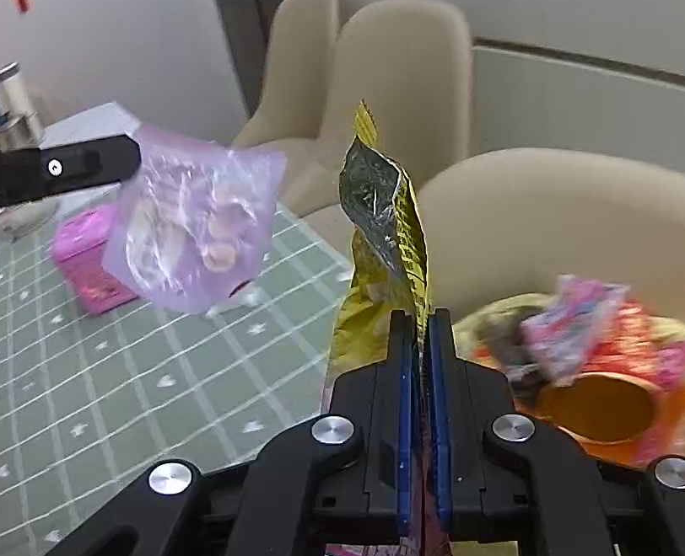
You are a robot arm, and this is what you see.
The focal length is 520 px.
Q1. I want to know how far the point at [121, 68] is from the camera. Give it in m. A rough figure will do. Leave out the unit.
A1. 1.98

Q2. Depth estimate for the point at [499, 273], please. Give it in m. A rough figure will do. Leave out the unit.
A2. 0.41

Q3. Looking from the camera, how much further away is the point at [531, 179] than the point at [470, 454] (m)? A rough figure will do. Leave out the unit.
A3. 0.30

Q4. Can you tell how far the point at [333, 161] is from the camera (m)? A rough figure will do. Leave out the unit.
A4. 1.20

